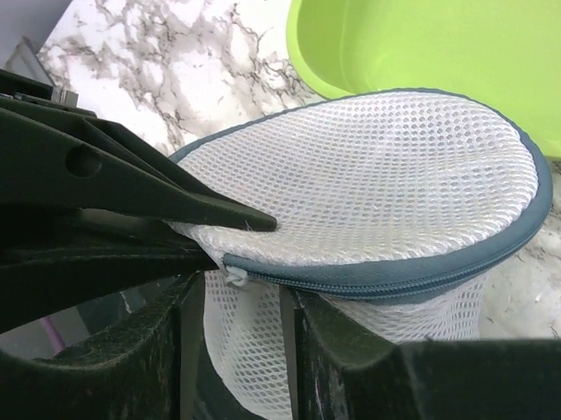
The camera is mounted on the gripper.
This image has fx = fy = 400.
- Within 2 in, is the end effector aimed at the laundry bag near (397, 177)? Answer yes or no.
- No.
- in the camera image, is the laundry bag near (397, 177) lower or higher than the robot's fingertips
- The laundry bag near (397, 177) is higher in the camera image.
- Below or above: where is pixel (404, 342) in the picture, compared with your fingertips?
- In the picture, pixel (404, 342) is below the fingertips.
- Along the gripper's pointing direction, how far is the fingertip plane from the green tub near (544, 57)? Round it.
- Approx. 6 in.
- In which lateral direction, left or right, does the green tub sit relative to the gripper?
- From what I can see, right.
